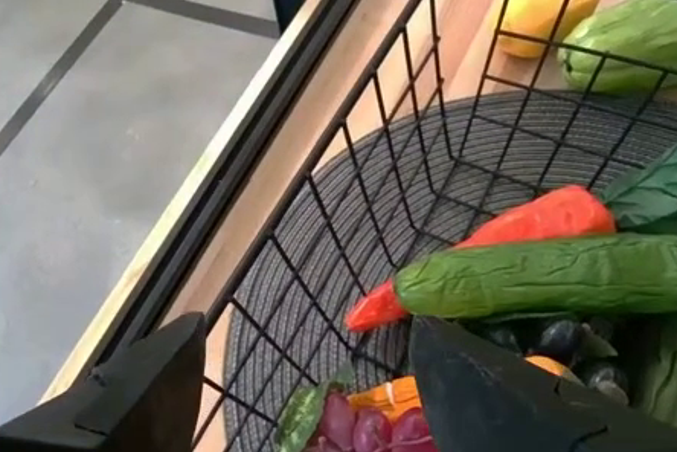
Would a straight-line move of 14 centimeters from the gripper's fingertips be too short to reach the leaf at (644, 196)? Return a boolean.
true
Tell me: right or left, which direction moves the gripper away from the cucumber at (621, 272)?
left
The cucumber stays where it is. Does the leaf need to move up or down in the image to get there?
down
